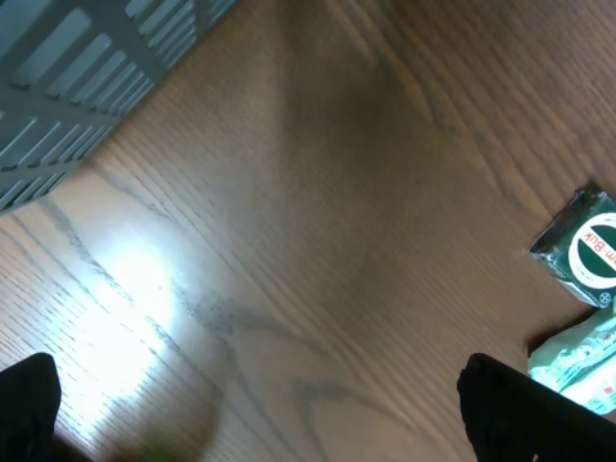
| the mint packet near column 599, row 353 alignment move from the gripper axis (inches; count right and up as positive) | [+10, -6] |
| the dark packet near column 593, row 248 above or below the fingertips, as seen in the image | above |
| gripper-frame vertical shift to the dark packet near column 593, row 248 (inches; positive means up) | -3 |
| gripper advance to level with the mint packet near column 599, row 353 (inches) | 6 |
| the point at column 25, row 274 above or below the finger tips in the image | above |
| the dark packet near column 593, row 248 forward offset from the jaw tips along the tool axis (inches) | 8 |
